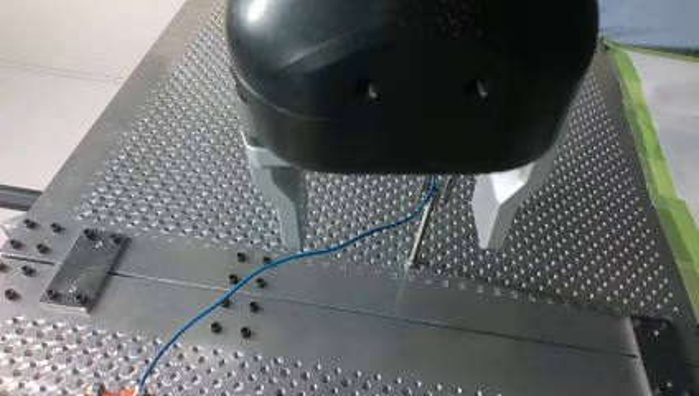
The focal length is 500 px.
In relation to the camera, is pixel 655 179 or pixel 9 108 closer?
pixel 655 179

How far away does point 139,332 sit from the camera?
500 millimetres

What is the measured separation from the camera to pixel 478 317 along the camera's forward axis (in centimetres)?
55.1

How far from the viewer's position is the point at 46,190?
1.988 feet

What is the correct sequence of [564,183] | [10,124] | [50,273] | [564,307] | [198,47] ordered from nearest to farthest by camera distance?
[50,273], [564,307], [564,183], [198,47], [10,124]

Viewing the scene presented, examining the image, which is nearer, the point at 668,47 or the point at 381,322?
the point at 381,322

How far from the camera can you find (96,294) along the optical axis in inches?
20.48

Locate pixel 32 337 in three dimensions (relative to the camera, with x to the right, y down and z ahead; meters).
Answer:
(-0.312, 0.120, 0.485)

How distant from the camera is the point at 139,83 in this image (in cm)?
76.3

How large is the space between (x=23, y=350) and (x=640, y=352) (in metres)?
0.62

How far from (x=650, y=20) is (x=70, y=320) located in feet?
3.82

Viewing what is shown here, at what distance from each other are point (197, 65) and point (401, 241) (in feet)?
1.51

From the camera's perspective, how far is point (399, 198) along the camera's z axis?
659mm

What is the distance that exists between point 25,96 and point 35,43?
0.19 meters

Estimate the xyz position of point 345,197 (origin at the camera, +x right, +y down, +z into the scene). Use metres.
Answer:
(-0.013, -0.022, 0.652)

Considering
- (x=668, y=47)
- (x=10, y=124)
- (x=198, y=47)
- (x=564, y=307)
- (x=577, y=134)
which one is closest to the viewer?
(x=564, y=307)

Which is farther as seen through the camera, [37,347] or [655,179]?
[655,179]

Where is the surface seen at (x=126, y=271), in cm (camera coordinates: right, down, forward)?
(-24.8, 6.2, 54.4)

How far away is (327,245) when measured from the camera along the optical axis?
59.7 centimetres

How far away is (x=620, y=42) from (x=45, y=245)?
1067 mm

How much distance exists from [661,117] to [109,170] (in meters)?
0.86

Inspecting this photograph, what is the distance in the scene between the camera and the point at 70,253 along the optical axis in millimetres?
546

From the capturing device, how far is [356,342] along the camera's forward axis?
1.695ft
